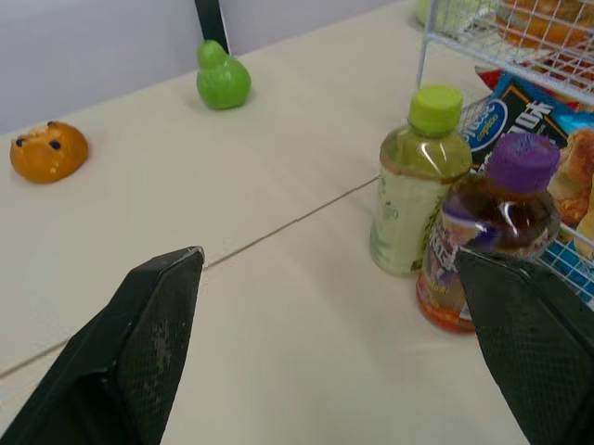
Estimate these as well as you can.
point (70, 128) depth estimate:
44.8 cm
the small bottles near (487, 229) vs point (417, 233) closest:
The small bottles near (487, 229)
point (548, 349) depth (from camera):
6.6 cm
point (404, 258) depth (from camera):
29.2 cm
